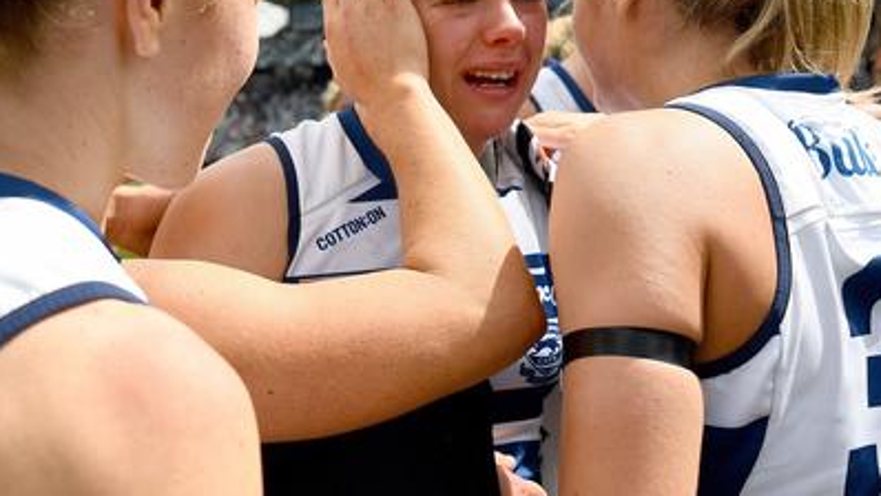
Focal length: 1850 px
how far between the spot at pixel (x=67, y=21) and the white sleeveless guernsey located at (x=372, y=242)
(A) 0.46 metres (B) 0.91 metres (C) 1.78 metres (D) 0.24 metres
A
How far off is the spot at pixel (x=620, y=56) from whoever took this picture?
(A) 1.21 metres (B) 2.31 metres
A
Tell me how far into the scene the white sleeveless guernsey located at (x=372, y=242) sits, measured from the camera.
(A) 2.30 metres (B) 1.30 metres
B
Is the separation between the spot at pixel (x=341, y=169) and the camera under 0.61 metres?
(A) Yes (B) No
B
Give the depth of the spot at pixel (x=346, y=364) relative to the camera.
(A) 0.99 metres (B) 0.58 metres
A
